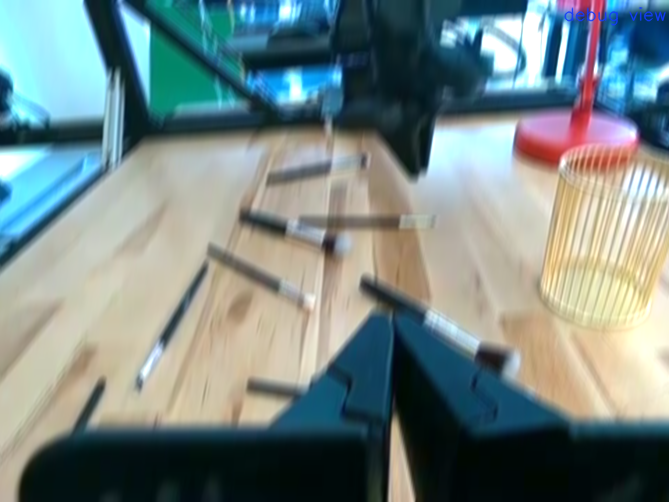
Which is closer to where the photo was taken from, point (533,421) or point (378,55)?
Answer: point (533,421)
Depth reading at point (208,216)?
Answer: 50.1 centimeters
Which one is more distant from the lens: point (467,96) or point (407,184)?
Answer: point (407,184)
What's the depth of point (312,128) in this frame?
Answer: 72.9 centimeters
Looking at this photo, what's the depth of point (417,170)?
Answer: 46.8 centimeters
